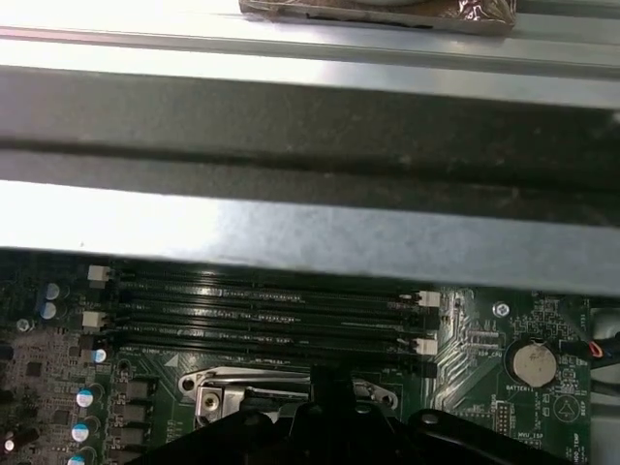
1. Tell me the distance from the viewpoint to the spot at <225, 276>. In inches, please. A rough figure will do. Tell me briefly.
The camera is separated from the spot at <225, 276> by 7 in.
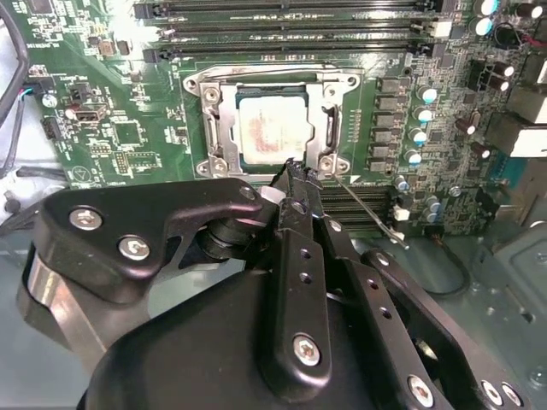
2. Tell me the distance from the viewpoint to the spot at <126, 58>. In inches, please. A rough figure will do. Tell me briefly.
The camera is separated from the spot at <126, 58> by 7 in.
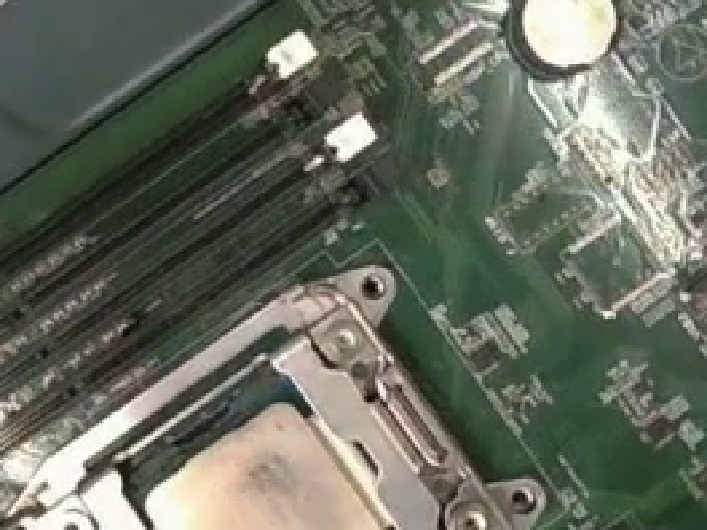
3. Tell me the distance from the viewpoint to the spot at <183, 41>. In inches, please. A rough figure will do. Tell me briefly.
The camera is separated from the spot at <183, 41> by 9 in.
